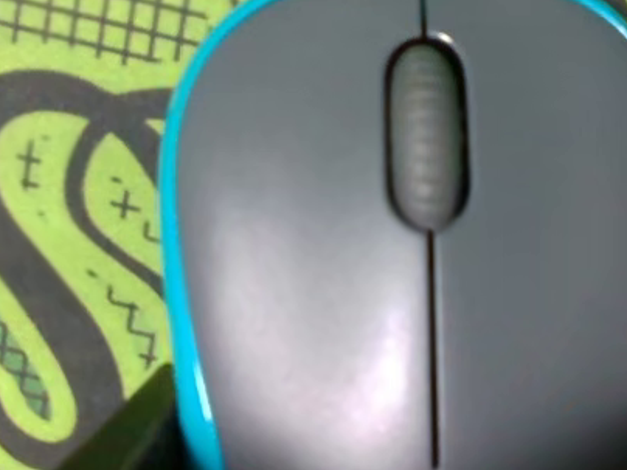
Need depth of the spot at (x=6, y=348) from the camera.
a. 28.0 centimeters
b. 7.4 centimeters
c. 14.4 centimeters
c
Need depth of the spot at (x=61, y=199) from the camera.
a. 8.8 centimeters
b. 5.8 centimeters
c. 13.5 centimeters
c
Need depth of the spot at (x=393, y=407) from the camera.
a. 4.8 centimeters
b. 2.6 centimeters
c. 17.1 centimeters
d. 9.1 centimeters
d
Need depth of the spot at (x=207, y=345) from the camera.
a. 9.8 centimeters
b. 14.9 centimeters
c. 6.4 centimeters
a
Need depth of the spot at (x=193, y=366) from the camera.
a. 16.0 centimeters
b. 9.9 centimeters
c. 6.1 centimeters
b
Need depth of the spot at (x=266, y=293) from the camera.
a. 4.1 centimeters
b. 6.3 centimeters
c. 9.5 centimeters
c
